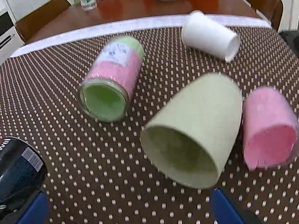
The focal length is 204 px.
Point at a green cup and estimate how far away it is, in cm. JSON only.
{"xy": [190, 131], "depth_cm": 14.0}
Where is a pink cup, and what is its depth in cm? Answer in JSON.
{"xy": [270, 131], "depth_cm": 15.2}
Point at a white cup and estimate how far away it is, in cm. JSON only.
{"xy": [211, 35], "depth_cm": 28.5}
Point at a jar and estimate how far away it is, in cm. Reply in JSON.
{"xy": [112, 78], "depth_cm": 23.2}
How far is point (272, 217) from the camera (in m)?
0.147
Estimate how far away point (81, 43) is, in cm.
47.9
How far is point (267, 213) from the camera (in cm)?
15.1
